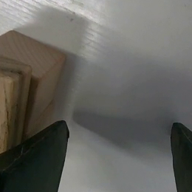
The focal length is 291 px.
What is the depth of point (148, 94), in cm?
14.3
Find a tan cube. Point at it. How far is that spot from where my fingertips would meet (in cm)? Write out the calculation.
Where the fingertips would meet: at (118, 129), depth: about 14.9 cm
Tan cube: at (38, 61), depth: about 12.5 cm
Ahead = object depth - fingertip depth = 12.5 - 14.9 = -2.4 cm
Right of the fingertips: about -3.4 cm
Down from the fingertips: about -3.2 cm
Total distance = sqrt(ahead^2 + right^2 + down^2) = sqrt((-2.4)^2 + (-3.4)^2 + (-3.2)^2) = 5.2 cm
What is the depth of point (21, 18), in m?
0.137
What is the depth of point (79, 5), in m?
0.129
